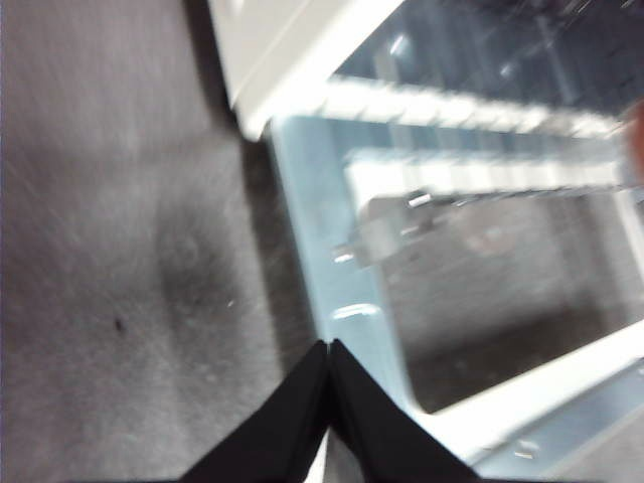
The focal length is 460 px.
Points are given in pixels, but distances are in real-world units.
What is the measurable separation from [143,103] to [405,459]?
6.97 inches

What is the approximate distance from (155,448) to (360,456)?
0.115 m

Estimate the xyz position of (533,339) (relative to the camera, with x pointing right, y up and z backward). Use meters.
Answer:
(0.126, -0.060, -0.283)

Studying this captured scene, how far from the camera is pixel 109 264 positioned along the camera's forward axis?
0.547ft

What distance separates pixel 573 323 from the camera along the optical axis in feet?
1.013

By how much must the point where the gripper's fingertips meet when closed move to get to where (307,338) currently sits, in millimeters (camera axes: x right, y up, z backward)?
(-11, -13, -78)

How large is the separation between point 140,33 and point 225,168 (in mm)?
69

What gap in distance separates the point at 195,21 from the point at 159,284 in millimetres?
128

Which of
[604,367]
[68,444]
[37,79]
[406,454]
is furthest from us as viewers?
[604,367]

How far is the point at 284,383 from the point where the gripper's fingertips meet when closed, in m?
0.029

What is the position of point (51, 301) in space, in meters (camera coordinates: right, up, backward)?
(-0.093, -0.020, -0.154)

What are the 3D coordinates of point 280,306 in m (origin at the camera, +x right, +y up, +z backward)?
(-0.021, -0.028, -0.198)

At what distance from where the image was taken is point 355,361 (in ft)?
0.339

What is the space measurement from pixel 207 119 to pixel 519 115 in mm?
175

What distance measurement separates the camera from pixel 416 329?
235mm

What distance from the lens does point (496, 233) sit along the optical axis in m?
0.293

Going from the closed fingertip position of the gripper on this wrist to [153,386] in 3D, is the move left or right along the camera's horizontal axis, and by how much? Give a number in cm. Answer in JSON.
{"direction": "left", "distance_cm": 6.3}

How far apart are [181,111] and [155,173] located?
3.3cm

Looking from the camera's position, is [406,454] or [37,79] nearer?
[406,454]

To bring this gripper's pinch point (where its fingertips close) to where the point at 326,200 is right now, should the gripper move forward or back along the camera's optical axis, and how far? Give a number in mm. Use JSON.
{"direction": "forward", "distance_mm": 52}

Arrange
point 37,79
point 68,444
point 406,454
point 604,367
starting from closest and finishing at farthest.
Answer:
point 406,454
point 68,444
point 37,79
point 604,367

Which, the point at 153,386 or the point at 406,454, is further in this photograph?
the point at 153,386

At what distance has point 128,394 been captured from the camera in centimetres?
15.8

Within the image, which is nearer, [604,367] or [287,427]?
[287,427]

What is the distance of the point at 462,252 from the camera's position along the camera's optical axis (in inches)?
10.68

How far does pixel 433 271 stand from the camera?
25.4 cm

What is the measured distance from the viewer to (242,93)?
0.168 meters
